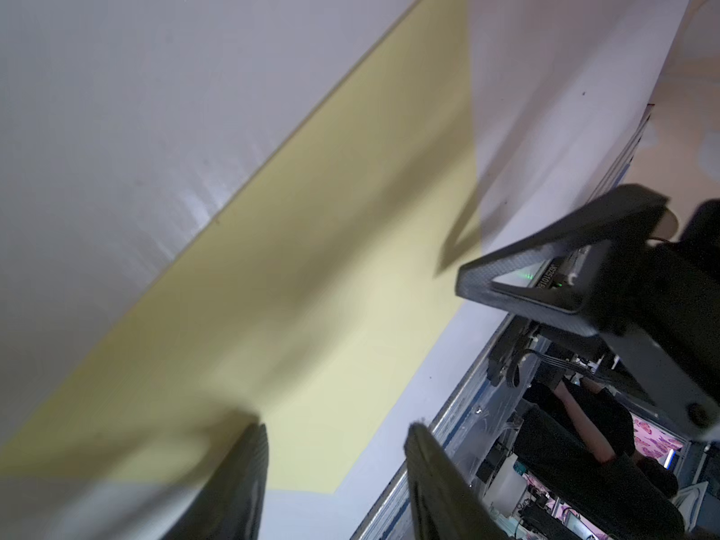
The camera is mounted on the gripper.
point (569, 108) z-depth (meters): 0.182
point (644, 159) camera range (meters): 0.484
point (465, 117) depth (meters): 0.104
